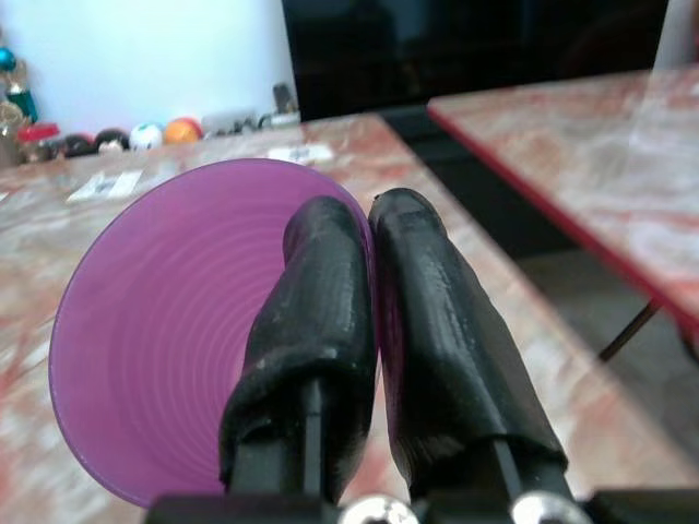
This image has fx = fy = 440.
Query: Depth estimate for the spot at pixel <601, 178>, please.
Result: roughly 17.5 inches
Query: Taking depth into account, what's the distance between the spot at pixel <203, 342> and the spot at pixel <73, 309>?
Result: roughly 1.5 inches
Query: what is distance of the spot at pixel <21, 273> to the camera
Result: roughly 17.5 inches
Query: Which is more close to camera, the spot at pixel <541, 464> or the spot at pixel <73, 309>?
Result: the spot at pixel <541, 464>
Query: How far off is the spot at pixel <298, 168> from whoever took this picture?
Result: roughly 4.4 inches
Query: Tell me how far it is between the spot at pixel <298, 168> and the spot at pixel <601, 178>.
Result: roughly 16.9 inches
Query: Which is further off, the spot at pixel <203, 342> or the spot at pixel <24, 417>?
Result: the spot at pixel <24, 417>
